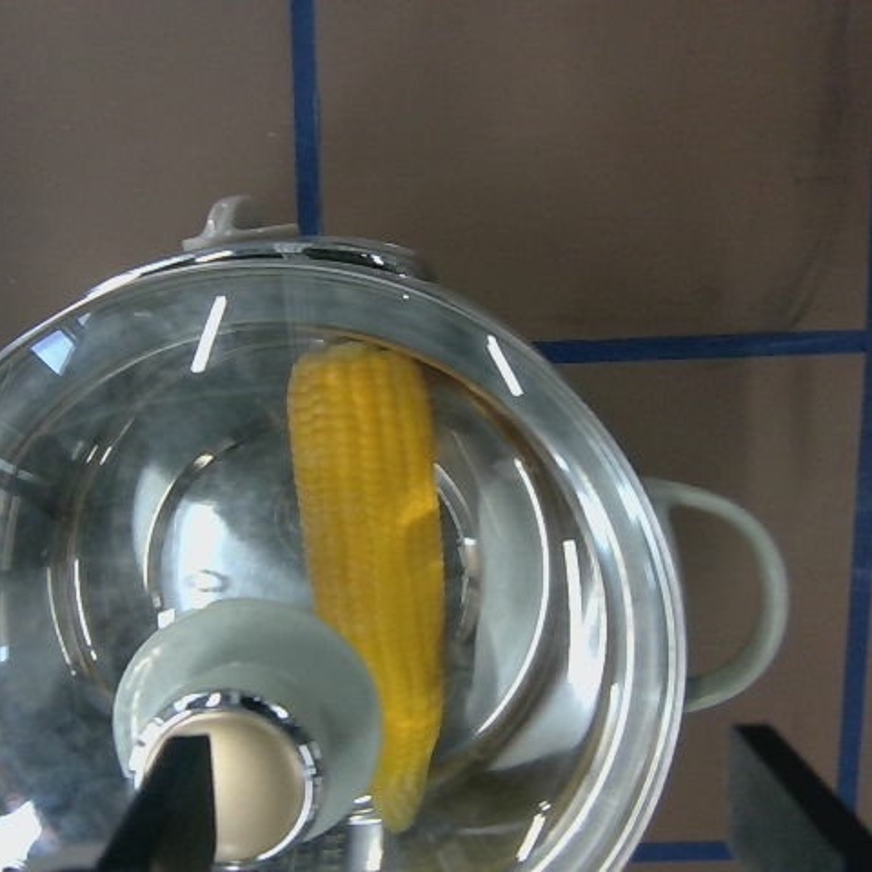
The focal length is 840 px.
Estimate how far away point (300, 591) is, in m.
0.338
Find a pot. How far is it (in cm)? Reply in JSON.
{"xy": [269, 504], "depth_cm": 33.3}
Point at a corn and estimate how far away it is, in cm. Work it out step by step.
Location: (356, 398)
Endpoints: (313, 594), (441, 579)
Apparent size = √((441 - 313)² + (594 - 579)²) = 129 px
True size ≈ 4.5 cm
Distance from the camera = focal length × true size / apparent size = 840 × 4.5 / 129 = 29.3 cm
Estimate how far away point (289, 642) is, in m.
0.211
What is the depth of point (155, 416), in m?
0.308
